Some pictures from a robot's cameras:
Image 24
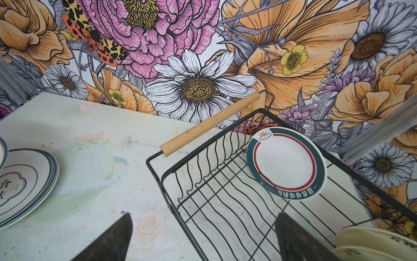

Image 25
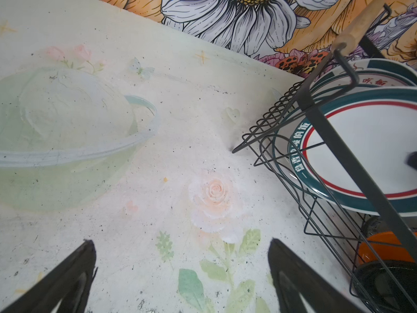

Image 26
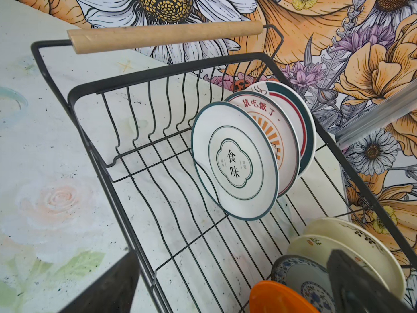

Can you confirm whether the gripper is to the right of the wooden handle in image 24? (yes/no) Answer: yes
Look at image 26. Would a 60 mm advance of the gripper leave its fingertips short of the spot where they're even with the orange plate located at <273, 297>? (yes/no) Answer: yes
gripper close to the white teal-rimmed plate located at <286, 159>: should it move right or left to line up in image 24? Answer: right
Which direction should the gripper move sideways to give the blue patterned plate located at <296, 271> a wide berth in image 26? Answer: left
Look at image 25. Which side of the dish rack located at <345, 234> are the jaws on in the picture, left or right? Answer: left
